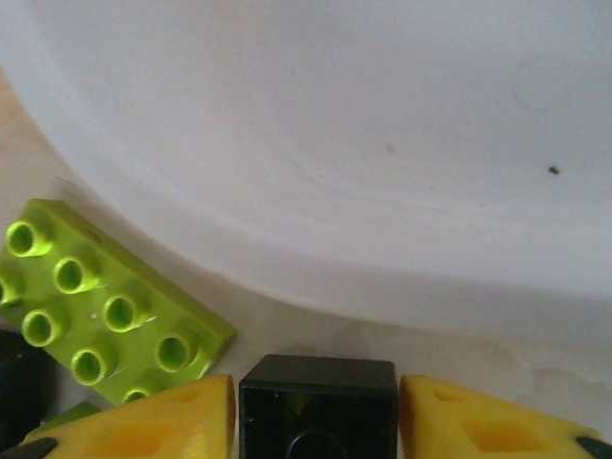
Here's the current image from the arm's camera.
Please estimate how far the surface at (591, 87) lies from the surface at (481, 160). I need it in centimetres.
2.8cm
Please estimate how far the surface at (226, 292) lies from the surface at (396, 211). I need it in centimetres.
4.8cm
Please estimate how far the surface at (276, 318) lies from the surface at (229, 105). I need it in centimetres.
5.5cm
